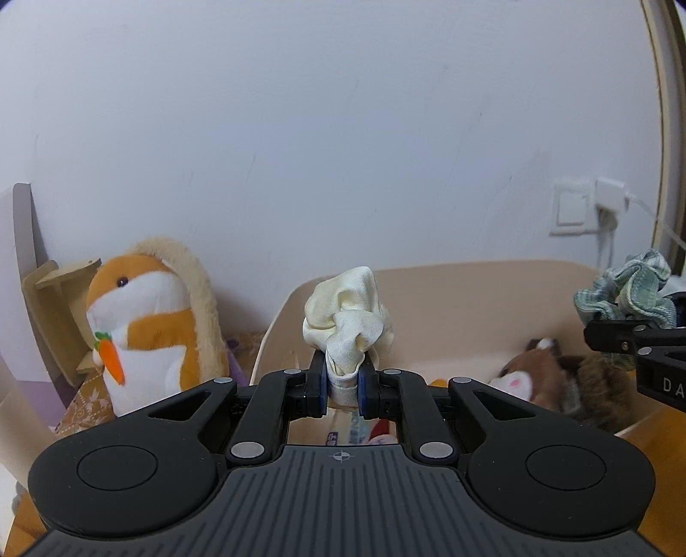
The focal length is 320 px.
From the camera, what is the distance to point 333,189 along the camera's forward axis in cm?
36.0

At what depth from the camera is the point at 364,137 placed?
33.9 centimetres

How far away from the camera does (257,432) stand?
66 mm

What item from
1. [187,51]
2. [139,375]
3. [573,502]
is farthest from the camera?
[187,51]

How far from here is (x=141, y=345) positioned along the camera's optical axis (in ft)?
0.713

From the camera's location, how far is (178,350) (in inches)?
9.09

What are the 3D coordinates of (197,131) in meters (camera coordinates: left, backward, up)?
(0.165, -0.309, 0.169)

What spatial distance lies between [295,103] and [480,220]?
277 millimetres

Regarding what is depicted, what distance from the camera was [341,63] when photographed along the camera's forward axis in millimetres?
298

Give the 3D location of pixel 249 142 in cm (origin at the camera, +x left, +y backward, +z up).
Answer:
(10.4, -32.4, 15.5)

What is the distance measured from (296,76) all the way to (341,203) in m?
0.160

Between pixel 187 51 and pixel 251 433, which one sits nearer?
pixel 251 433

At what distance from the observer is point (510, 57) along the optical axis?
30.4 centimetres

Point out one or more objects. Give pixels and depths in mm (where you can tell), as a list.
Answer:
- green scrunchie (626, 287)
- brown furry toy (570, 381): 187 mm
- wooden stand (56, 300)
- cream scrunchie (347, 319): 124 mm
- beige bin (472, 279): 279 mm

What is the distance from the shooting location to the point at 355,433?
0.748 feet

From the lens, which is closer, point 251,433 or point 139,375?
point 251,433

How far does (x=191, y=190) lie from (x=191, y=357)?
0.674 ft

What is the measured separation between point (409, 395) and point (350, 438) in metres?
0.166
